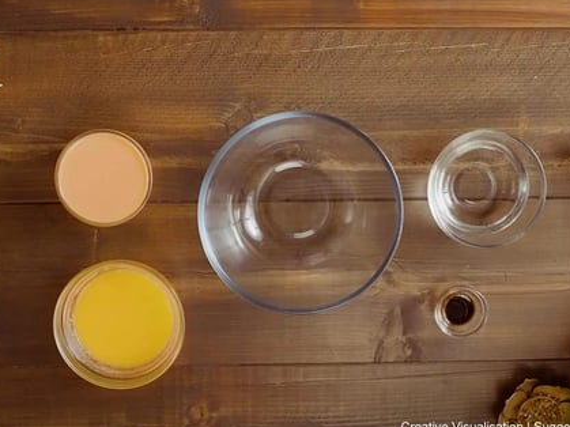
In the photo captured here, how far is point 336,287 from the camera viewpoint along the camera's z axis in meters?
1.05

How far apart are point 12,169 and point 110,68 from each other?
173 millimetres

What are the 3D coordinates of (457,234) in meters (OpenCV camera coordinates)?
(0.21, 0.03, 1.05)

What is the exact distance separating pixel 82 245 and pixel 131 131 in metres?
0.15

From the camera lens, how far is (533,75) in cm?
106

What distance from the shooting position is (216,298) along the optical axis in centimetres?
106

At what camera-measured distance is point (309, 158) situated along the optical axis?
1053mm

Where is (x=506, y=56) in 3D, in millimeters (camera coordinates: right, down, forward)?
(273, -193, 1054)

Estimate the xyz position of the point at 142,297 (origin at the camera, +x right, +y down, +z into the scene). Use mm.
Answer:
(-174, 102, 1045)

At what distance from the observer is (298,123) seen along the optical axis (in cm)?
103

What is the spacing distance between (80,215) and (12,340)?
182 millimetres

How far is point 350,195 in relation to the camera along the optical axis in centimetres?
105

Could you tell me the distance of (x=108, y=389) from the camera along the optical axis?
3.48ft

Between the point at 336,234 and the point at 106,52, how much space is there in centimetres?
36

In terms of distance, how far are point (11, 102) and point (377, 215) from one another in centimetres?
47

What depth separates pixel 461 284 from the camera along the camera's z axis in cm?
105

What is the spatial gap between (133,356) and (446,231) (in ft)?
1.35

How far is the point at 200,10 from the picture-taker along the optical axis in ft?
3.46
